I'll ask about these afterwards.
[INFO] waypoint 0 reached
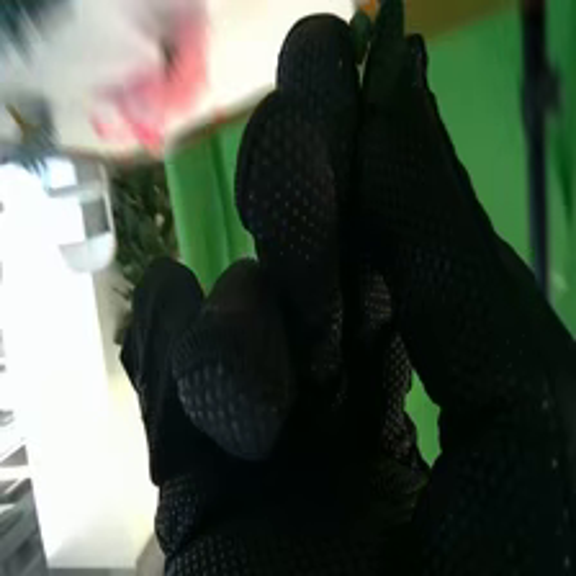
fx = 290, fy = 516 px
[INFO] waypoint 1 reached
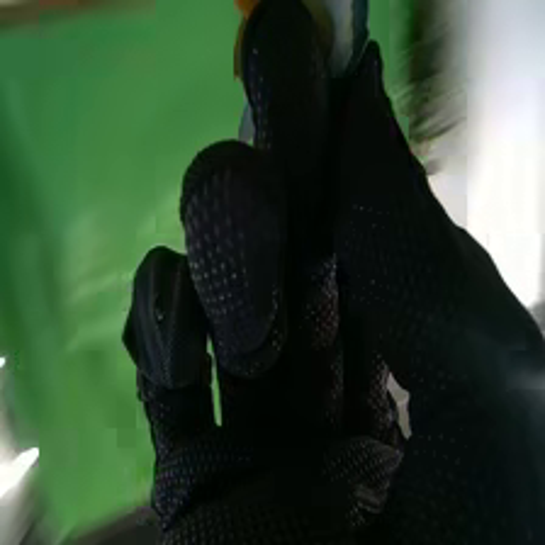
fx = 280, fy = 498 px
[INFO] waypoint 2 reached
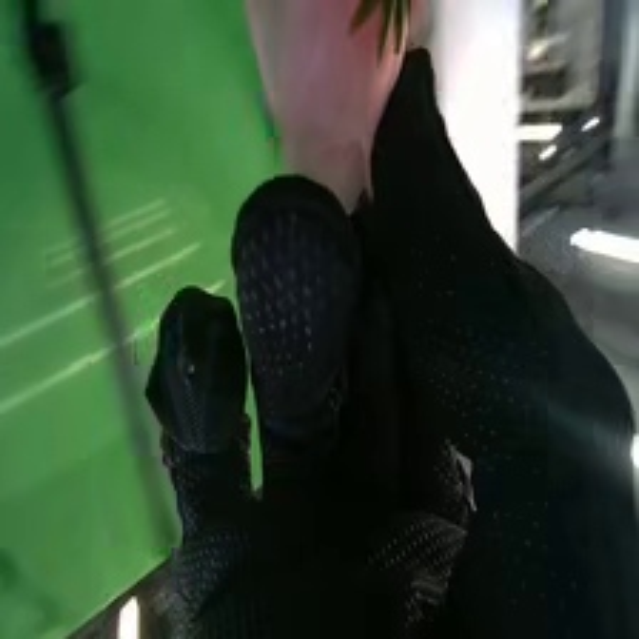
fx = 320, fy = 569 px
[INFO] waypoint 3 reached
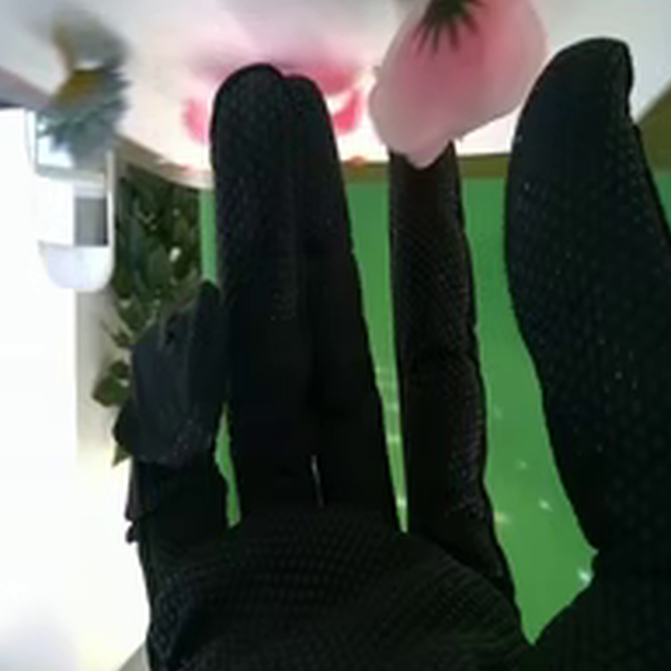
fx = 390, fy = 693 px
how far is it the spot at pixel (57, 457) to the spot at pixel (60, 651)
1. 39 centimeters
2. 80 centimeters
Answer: 2
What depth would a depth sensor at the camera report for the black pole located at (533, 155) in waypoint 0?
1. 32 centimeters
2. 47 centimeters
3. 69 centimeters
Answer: 1
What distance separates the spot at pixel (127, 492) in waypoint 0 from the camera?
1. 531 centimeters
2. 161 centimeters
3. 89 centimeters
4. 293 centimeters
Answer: 4
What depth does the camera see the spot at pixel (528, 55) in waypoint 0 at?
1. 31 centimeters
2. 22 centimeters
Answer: 1
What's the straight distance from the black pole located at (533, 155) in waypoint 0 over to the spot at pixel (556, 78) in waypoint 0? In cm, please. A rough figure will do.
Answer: 5 centimeters.
